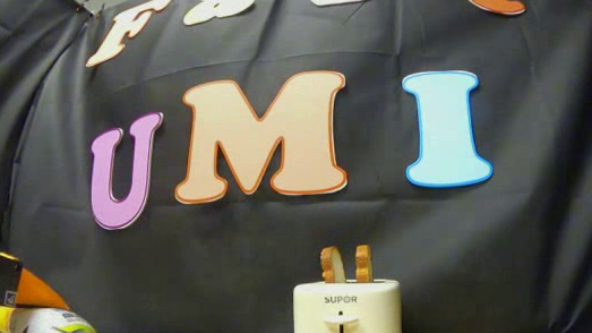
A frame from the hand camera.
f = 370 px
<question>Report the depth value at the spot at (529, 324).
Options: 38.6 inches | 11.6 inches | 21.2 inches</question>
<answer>21.2 inches</answer>
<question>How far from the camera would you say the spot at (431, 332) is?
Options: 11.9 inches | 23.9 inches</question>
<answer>23.9 inches</answer>
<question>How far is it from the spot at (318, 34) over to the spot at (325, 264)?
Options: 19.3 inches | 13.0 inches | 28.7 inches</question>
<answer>28.7 inches</answer>
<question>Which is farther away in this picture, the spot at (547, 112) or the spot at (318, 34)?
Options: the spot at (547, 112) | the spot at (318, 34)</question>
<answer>the spot at (318, 34)</answer>
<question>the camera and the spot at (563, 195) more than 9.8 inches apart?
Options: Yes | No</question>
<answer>Yes</answer>
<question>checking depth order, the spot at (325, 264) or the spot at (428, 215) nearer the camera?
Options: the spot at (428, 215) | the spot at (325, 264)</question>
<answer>the spot at (325, 264)</answer>
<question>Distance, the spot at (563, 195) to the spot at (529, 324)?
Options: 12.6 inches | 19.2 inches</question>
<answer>12.6 inches</answer>
